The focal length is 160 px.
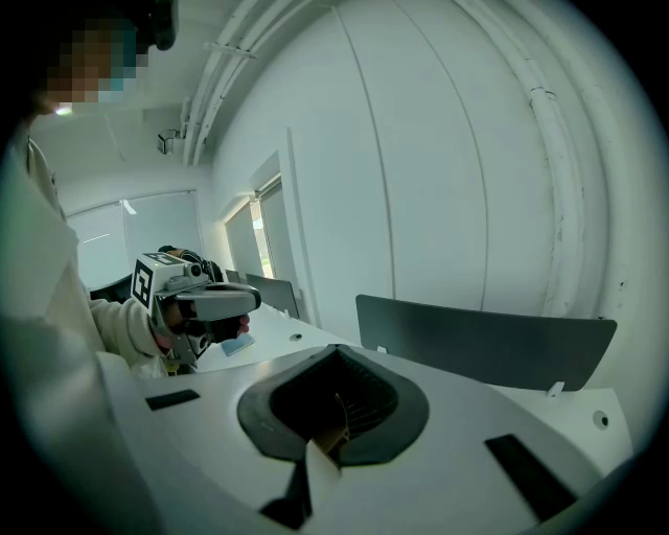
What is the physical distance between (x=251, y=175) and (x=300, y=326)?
117.6 centimetres

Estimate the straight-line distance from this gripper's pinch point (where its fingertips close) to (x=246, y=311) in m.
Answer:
0.125

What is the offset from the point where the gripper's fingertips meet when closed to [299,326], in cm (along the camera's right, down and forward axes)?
(-20.1, 29.1, 75.3)

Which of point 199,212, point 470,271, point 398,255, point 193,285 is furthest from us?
point 199,212

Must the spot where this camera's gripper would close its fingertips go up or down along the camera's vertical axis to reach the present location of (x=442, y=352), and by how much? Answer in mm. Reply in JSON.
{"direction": "down", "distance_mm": 208}

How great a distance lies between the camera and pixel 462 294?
418 millimetres

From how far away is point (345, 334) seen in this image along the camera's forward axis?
822 millimetres

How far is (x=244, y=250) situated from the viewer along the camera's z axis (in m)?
1.898

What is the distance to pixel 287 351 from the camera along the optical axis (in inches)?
25.97

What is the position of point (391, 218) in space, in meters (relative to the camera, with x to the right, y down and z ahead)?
(0.193, -0.166, 0.515)

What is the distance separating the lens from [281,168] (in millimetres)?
785

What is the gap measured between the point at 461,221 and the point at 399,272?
0.864ft

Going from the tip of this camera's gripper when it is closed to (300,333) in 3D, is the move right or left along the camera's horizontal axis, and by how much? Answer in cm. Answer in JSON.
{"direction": "left", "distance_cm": 18.0}

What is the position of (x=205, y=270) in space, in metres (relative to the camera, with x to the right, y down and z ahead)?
(-1.500, 0.038, 1.509)

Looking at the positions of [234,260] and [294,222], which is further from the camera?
[234,260]

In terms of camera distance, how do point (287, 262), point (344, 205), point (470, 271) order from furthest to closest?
1. point (287, 262)
2. point (344, 205)
3. point (470, 271)

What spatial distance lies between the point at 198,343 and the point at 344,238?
0.592 metres

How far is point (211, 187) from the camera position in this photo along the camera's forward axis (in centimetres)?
206.9

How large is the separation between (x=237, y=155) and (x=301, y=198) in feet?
3.696

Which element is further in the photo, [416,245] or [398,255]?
[398,255]

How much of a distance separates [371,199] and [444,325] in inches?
18.74

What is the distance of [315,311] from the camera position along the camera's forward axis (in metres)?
0.917

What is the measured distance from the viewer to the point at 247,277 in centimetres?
135.1

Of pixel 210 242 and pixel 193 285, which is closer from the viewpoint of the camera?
pixel 193 285

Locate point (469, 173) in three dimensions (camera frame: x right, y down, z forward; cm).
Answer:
(38.0, -26.3, 32.6)

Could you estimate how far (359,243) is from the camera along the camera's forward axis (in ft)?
2.044

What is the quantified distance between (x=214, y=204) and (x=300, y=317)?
2403 millimetres
